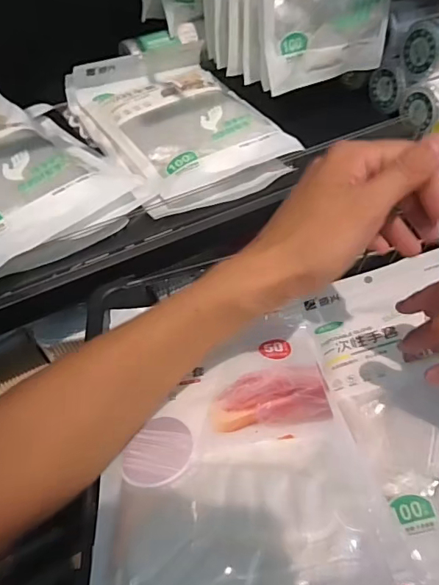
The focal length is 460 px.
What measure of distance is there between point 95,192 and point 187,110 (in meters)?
0.17

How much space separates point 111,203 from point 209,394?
20.1 cm

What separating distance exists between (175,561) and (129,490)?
0.06m

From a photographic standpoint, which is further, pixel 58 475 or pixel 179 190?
pixel 179 190

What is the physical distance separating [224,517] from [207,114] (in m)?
0.41

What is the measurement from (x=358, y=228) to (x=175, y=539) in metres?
0.21

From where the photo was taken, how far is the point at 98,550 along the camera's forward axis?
0.864 ft

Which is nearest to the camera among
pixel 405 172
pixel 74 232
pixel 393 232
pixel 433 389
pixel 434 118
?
pixel 405 172

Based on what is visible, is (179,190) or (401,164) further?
(179,190)

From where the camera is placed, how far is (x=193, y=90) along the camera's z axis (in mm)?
543

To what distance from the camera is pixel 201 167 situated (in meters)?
0.46

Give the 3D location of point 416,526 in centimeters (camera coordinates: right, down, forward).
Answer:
(13.8, 16.4, 31.2)

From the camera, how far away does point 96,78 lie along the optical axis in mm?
548

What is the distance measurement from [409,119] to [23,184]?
0.46 meters

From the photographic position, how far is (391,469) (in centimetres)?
34.4

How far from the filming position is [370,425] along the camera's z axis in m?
0.37

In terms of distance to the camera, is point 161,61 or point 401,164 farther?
point 161,61

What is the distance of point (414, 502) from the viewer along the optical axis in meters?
0.32

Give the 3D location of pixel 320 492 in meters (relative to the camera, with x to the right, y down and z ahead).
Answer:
(0.061, 0.121, 0.272)

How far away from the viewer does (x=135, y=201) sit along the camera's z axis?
0.45 m

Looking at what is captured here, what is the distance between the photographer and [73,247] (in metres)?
0.42

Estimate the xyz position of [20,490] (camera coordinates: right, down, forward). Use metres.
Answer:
(-0.116, 0.115, 0.261)

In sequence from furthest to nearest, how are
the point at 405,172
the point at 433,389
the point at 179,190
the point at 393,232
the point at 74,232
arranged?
the point at 179,190 → the point at 74,232 → the point at 433,389 → the point at 393,232 → the point at 405,172
